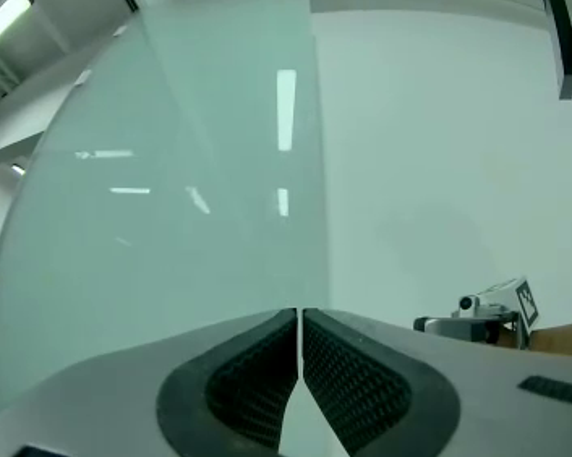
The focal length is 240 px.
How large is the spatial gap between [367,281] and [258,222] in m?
0.310

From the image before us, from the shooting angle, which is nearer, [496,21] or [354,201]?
[354,201]

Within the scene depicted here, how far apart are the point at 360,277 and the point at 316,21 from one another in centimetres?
125.1

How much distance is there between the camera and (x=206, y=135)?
0.521 m

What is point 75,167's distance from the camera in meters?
0.518

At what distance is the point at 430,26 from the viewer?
0.867 metres

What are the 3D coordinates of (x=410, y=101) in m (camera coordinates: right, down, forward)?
(0.445, -0.442, 0.728)

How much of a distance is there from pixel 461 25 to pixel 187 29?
1.385 meters

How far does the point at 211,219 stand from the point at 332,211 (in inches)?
13.21

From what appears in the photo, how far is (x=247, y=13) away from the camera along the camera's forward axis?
0.714 m

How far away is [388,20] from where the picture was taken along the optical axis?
923 millimetres

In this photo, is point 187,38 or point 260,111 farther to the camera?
point 187,38

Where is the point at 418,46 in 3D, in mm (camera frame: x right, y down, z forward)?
(603, -808, 825)

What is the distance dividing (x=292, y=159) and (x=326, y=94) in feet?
1.560

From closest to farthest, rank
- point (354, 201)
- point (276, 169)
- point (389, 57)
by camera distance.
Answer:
point (276, 169) → point (354, 201) → point (389, 57)

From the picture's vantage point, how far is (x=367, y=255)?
598 millimetres

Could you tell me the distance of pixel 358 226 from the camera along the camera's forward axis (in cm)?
62.5

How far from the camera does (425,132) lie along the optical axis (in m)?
0.681

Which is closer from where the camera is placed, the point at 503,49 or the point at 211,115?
the point at 211,115

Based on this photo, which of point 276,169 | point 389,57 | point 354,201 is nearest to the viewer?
point 276,169

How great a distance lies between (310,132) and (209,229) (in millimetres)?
300

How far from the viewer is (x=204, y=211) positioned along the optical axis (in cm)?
46.0

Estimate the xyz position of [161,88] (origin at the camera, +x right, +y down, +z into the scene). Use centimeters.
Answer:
(-36.9, -39.4, 59.4)
